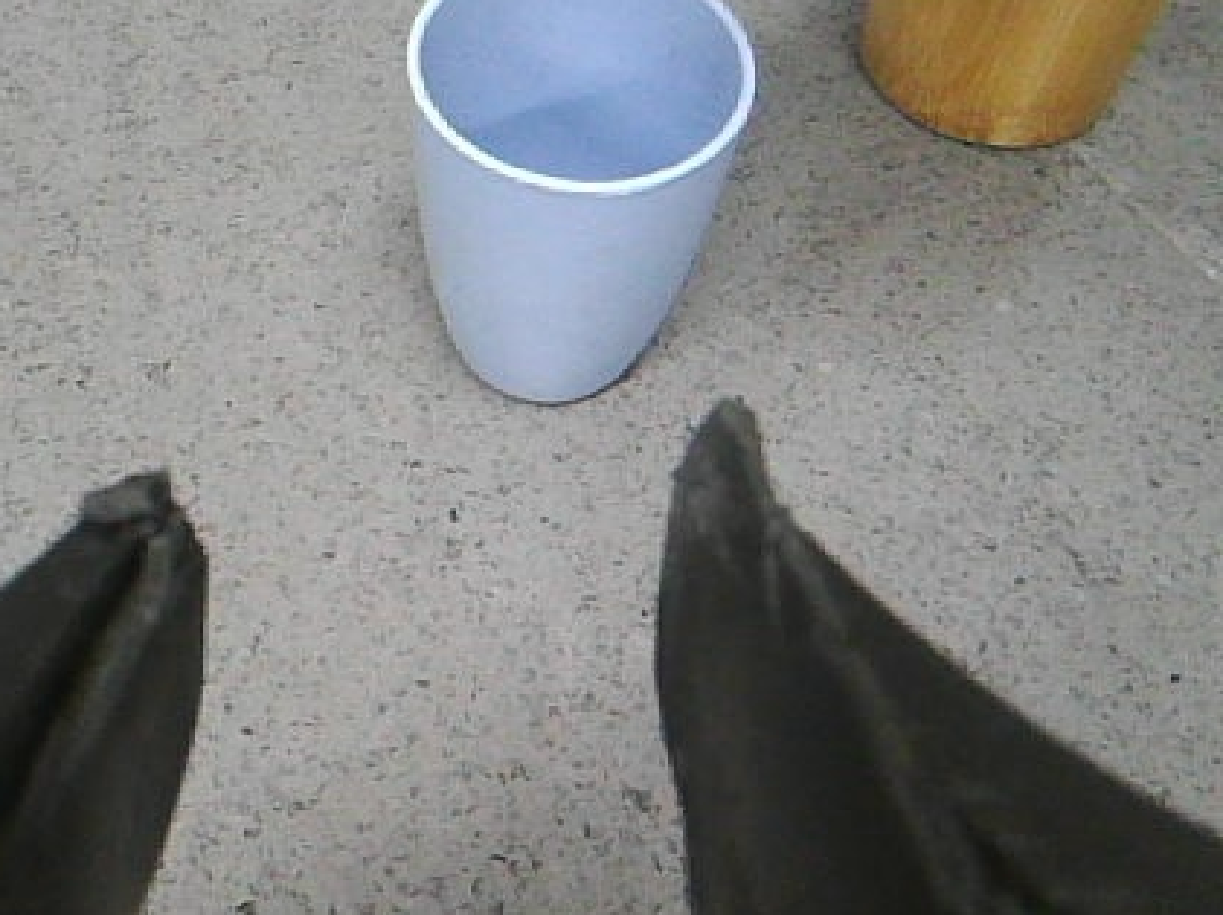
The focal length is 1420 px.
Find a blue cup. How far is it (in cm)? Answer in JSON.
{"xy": [582, 76], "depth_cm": 36.7}
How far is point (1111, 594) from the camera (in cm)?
35.6
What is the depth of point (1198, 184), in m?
0.442
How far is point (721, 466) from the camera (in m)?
0.113
